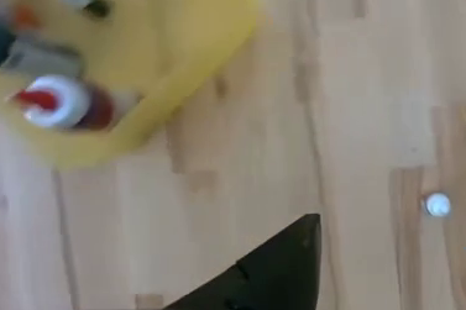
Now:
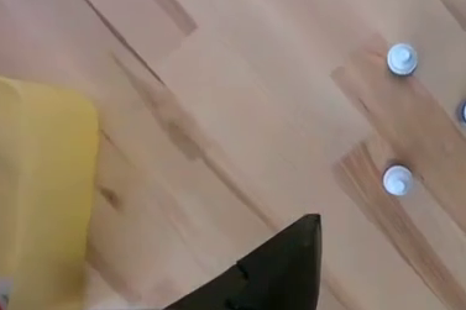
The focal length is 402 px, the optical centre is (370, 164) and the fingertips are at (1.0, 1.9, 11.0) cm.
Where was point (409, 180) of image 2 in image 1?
[449, 208]
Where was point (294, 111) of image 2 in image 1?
[391, 116]
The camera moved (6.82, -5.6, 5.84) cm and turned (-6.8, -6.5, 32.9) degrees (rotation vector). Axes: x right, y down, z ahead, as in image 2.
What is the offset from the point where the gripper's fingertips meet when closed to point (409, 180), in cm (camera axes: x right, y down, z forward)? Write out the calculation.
Match in image 1: (449, 208)
Lens distortion: small
Without the rotation = (449, 208) rotated by (6.8, 6.5, -32.9) degrees = (494, 99)
Disparity in x = 494 - 409 = 85 px
Pixels from centre = 494 - 370 = 124 px
Depth = (focal length * move right - pixels from centre * move ahead) / disparity = (402 * 6.82 - 124 * 5.84) / 85 = (2741.64 - 724.16) / 85 = 2017.48 / 85 = 23.7 cm
Right of the camera = (x - centre x) * depth / focal length = (409 - 370) * 23.7 / 402 = 2.3 cm
Down from the camera = (y - centre y) * depth / focal length = (180 - 164) * 23.7 / 402 = 0.9 cm
Offset = (right, down, depth) - fingertips = (2.3, 0.9, 23.7) - (1.0, 1.9, 11.0) = (1.3, -1.0, 12.7) cm
Between the fingers? no
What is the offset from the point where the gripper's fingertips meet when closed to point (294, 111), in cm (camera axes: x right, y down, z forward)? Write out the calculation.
Match in image 1: (391, 116)
Lens distortion: small
Without the rotation = (391, 116) rotated by (6.8, 6.5, -32.9) degrees = (392, 52)
Disparity in x = 392 - 294 = 98 px
Pixels from centre = 392 - 370 = 22 px
Depth = (focal length * move right - pixels from centre * move ahead) / disparity = (402 * 6.82 - 22 * 5.84) / 98 = (2741.64 - 128.48) / 98 = 2613.16 / 98 = 26.7 cm
Right of the camera = (x - centre x) * depth / focal length = (294 - 370) * 26.7 / 402 = -5.0 cm
Down from the camera = (y - centre y) * depth / focal length = (111 - 164) * 26.7 / 402 = -3.5 cm
Offset = (right, down, depth) - fingertips = (-5.0, -3.5, 26.7) - (1.0, 1.9, 11.0) = (-6.0, -5.4, 15.7) cm
Between the fingers? no
